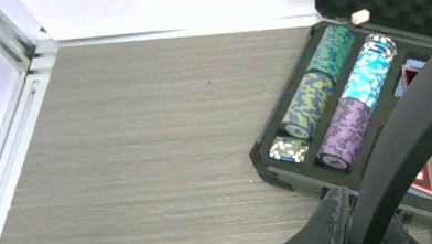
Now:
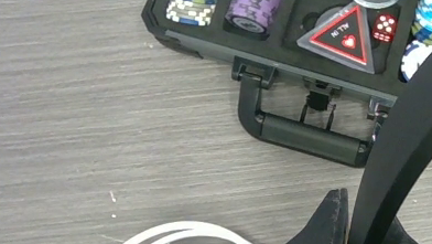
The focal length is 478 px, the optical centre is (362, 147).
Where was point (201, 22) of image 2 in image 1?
[297, 159]
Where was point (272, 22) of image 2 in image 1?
[355, 159]
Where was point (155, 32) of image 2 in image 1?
[259, 168]
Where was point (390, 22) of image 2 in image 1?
out of view
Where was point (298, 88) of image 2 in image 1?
hidden
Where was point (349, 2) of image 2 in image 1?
hidden
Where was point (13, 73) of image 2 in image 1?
[139, 202]
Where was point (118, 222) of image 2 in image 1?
out of view
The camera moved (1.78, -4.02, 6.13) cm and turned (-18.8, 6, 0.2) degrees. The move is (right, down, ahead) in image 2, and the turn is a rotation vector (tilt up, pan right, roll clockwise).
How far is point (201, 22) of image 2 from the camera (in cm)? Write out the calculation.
In image 1: (297, 159)
Lens distortion: small
Corrected for the turn = (297, 159) rotated by (18.8, -6, -0.2) degrees = (240, -4)
Shift in x = 240 - 201 = 39 px
Pixels from centre = 240 - 362 = -122 px
Depth = (focal length * move right - pixels from centre * move ahead) / shift = (478 * 1.78 - (-122) * 6.13) / 39 = (850.84 - (-747.86)) / 39 = 1598.7 / 39 = 41.0 cm
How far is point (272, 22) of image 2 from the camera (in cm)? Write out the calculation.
In image 1: (355, 159)
Lens distortion: small
Corrected for the turn = (355, 159) rotated by (18.8, -6, -0.2) degrees = (302, -3)
Shift in x = 302 - 272 = 30 px
Pixels from centre = 302 - 362 = -60 px
Depth = (focal length * move right - pixels from centre * move ahead) / shift = (478 * 1.78 - (-60) * 6.13) / 30 = (850.84 - (-367.8)) / 30 = 1218.64 / 30 = 40.6 cm
